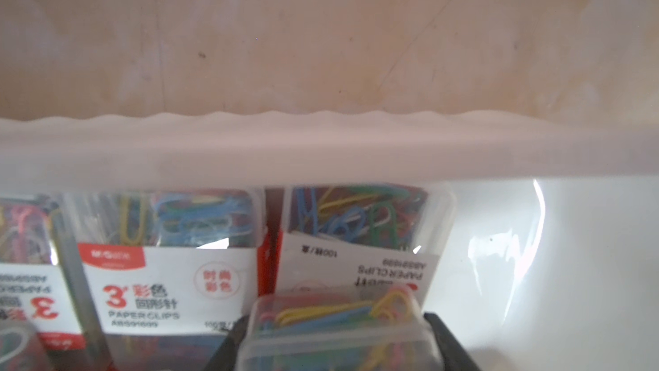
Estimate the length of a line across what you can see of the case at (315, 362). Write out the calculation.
True size: about 4.9 cm
Edges: (236, 362), (442, 364)
Apparent size = sqrt((442 - 236)^2 + (364 - 362)^2) = 206 px
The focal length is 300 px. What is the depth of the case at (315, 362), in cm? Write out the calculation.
Distance from the camera = focal length * true size / apparent size = 300 * 4.9 / 206 = 7.1 cm
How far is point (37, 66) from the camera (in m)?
0.092
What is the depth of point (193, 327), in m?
0.095
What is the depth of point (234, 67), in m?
0.096
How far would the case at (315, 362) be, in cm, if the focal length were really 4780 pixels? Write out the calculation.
Distance from the camera = focal length * true size / apparent size = 4780 * 4.9 / 206 = 113.7 cm
